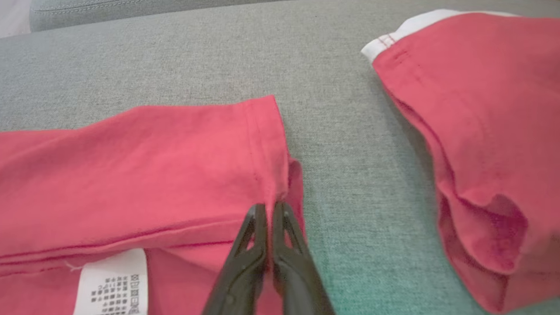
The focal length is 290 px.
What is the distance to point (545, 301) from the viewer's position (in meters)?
0.112

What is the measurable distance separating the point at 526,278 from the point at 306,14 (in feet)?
0.792

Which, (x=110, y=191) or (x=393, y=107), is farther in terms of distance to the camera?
(x=393, y=107)

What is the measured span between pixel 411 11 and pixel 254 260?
0.272 m

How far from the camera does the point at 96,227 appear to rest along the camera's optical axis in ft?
0.363

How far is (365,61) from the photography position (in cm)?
20.8

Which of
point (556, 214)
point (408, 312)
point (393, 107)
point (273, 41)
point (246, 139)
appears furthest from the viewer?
point (273, 41)

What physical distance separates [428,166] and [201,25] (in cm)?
21.3

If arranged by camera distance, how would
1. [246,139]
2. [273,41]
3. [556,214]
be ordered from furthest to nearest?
[273,41]
[246,139]
[556,214]

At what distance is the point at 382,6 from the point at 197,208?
25.8 centimetres

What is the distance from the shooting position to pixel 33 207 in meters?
0.119

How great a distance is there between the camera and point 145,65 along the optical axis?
213mm

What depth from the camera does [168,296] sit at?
0.106 m

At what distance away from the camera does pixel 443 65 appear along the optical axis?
0.466 feet

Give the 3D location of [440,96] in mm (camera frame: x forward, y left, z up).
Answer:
(128, -68, 25)

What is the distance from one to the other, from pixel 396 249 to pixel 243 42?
0.184 metres

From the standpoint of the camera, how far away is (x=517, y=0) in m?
0.302

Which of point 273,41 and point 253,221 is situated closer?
point 253,221

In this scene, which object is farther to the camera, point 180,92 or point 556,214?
point 180,92

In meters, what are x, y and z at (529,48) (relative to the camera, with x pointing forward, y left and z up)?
(0.137, -0.112, 0.049)

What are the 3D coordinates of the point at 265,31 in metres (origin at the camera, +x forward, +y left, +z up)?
(0.242, 0.012, 0.100)

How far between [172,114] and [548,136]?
0.527 ft

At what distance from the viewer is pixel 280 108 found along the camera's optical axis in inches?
6.99
